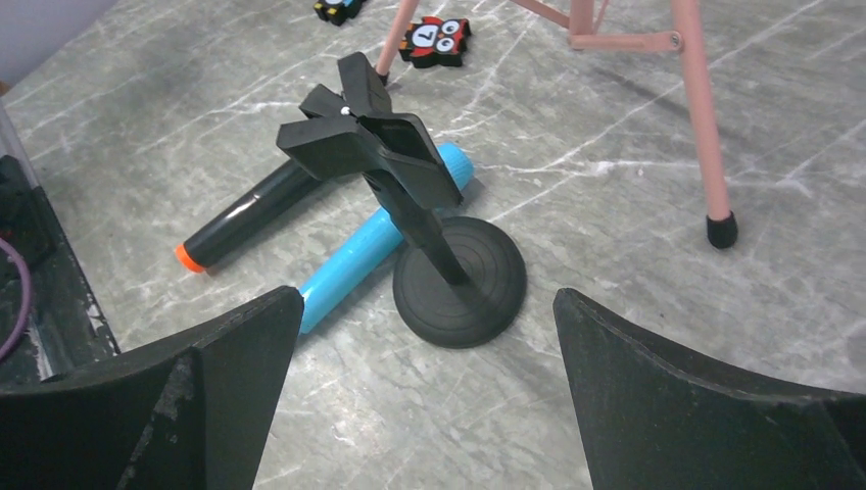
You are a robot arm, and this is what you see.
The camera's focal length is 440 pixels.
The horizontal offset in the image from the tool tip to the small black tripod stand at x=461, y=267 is 2.0 cm right.
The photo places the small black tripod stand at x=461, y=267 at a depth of 33.6 cm.
